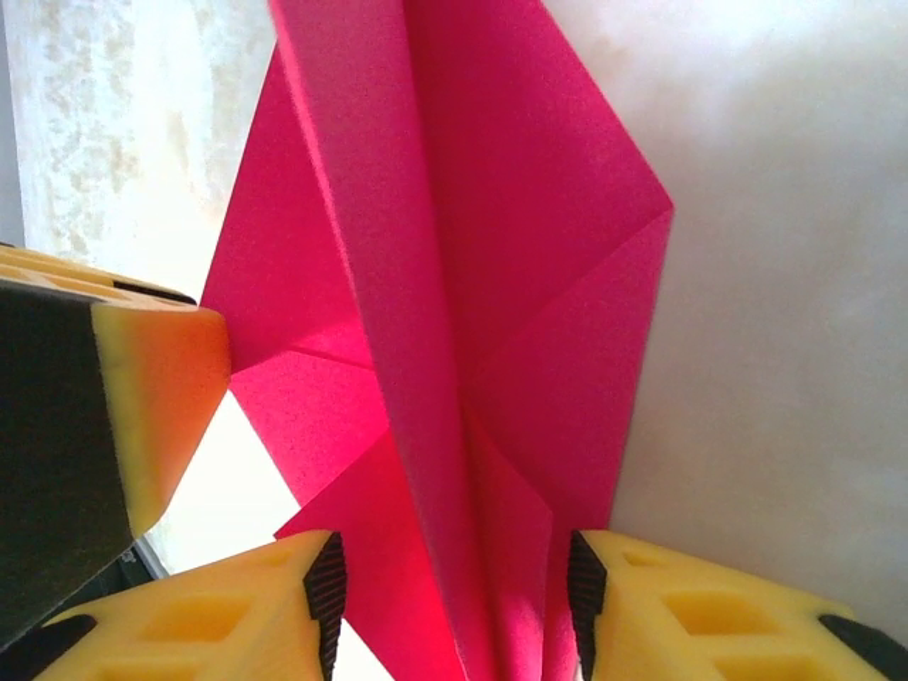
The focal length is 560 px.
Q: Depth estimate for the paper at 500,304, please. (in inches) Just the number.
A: 3.7
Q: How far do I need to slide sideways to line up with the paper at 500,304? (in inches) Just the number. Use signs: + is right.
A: 0.3
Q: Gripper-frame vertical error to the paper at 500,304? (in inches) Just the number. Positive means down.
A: -1.5
